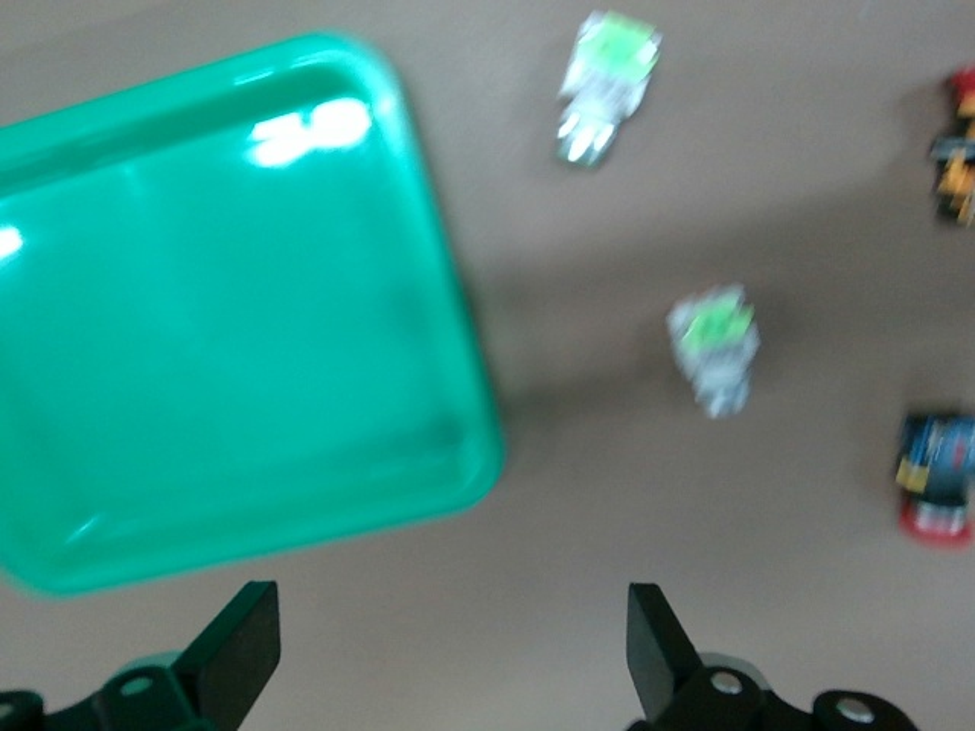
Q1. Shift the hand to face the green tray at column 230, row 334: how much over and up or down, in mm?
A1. Roughly 147 millimeters left and 68 millimeters up.

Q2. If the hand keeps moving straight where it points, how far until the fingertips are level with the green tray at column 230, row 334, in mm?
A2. 196 millimeters or so.

